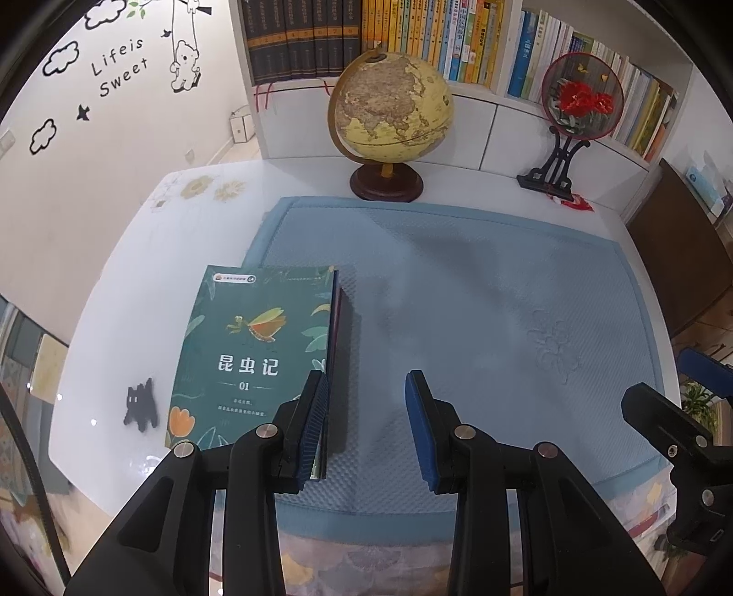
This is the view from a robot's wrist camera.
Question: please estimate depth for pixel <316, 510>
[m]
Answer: 0.235 metres

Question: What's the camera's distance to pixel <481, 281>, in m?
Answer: 0.375 metres

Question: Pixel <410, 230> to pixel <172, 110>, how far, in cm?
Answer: 188.1 centimetres

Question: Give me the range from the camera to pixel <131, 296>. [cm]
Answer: 38.3 centimetres

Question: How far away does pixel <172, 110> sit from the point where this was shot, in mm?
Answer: 1168 millimetres

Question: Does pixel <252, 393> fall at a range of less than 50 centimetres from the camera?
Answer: Yes

